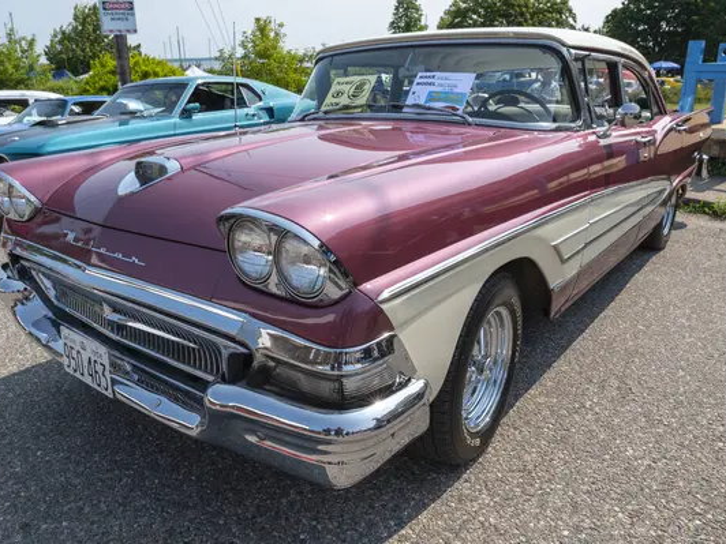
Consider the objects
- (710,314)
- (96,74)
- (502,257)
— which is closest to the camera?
(502,257)

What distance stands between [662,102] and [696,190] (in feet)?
9.76

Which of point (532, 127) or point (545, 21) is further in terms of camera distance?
point (545, 21)

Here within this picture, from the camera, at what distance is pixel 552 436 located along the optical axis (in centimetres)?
239

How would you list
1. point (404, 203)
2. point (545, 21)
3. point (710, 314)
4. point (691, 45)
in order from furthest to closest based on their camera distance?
point (545, 21) > point (691, 45) > point (710, 314) > point (404, 203)

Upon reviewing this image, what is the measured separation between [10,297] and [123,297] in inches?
33.7

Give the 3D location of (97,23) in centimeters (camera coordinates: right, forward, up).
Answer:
(-1666, 3712, 1559)

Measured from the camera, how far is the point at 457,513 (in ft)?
6.45

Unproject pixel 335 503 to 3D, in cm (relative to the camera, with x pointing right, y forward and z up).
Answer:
(-9, 201, -78)

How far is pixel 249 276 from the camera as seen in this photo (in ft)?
5.15

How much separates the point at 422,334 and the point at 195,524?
97cm

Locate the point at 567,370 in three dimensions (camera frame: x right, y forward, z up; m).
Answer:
(1.00, 2.96, -0.48)

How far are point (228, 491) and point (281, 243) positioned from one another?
1031 mm

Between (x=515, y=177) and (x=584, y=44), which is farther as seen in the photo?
(x=584, y=44)

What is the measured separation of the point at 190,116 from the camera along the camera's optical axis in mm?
6486

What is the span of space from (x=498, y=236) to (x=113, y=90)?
588 inches

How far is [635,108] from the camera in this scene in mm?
3045

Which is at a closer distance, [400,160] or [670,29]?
[400,160]

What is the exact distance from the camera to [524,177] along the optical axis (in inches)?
86.6

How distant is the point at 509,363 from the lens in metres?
2.39

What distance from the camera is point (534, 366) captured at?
2.99m

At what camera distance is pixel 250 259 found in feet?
5.12

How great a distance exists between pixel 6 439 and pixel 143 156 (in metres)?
1.26
